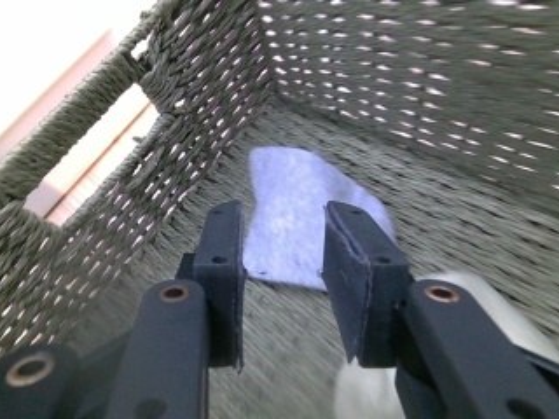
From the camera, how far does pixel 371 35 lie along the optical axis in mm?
194

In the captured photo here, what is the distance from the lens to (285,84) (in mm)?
269

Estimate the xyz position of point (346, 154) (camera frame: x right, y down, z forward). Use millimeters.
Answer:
(42, -35, 247)

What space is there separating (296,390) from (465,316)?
14.5cm

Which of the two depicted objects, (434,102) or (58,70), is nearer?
(434,102)

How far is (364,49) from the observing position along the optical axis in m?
0.203

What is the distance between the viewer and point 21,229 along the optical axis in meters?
0.164

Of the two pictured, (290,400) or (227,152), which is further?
(227,152)

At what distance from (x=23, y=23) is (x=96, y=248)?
308 millimetres

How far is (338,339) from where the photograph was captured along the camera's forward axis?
0.646ft

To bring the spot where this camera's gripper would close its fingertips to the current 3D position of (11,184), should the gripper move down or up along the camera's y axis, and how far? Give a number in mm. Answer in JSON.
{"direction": "up", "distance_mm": 19}

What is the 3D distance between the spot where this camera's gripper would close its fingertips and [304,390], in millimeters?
112

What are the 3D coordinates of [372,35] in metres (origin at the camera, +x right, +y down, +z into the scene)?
(0.046, -0.087, 0.194)

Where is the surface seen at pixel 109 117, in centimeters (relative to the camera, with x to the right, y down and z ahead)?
(-13.5, -7.2, 28.8)

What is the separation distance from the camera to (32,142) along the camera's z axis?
152 mm

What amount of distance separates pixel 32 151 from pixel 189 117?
0.089 meters

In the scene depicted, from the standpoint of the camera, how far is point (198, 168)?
250 mm

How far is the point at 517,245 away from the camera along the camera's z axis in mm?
201

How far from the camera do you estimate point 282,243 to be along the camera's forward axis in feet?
0.681

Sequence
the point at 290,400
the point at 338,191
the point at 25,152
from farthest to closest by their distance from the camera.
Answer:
the point at 338,191
the point at 290,400
the point at 25,152

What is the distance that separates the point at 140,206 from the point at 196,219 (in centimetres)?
3.9

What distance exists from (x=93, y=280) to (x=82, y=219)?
0.157 ft

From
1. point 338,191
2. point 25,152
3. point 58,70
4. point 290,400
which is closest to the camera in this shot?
point 25,152

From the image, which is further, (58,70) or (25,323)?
(58,70)

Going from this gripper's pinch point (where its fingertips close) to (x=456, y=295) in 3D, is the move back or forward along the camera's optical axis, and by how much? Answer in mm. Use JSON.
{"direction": "back", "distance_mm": 41}

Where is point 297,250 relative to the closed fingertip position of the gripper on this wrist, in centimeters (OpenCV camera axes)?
(0.9, 1.4, 9.1)

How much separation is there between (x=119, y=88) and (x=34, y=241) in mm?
84
